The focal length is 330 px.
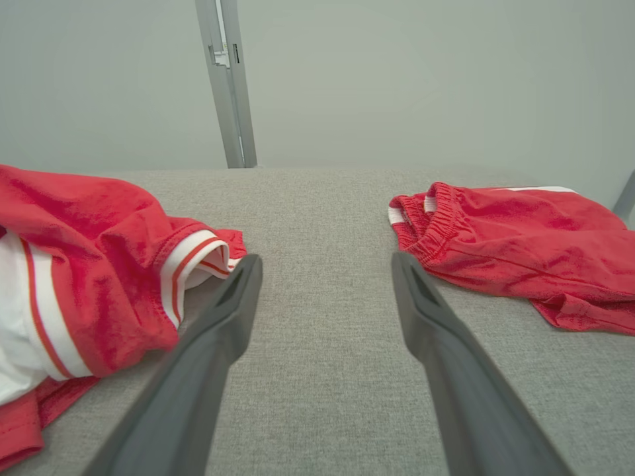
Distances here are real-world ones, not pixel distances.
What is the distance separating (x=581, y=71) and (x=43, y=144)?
114.4 cm

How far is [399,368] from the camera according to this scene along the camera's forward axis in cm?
20.2

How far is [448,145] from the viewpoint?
72.6 centimetres

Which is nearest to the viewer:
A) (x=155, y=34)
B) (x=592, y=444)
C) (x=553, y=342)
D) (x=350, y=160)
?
(x=592, y=444)

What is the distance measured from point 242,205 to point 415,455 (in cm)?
27.1

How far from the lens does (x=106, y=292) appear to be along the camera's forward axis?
18.1 cm

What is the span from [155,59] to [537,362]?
73.2 centimetres

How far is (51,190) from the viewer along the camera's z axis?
0.195m

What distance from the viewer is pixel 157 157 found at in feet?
2.322

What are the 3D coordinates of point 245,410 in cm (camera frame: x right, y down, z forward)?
(-4.0, 9.7, 18.2)

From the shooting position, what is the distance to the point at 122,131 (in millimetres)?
671

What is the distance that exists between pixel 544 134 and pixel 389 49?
1.353 feet

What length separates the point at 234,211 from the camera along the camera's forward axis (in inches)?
13.46

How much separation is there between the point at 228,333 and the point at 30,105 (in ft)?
2.747

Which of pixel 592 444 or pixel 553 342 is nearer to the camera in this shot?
pixel 592 444

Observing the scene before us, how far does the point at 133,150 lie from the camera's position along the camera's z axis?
27.41 inches

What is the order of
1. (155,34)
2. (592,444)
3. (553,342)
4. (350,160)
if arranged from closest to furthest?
(592,444) → (553,342) → (155,34) → (350,160)

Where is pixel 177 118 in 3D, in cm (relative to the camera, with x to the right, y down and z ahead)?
(-29.0, -24.8, 66.6)

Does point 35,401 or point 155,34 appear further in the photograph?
point 155,34

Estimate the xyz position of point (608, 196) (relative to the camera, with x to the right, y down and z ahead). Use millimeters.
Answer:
(766, -111, 842)

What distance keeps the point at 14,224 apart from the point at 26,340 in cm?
6.3

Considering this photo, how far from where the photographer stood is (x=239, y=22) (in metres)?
0.576

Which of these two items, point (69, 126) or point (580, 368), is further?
point (69, 126)
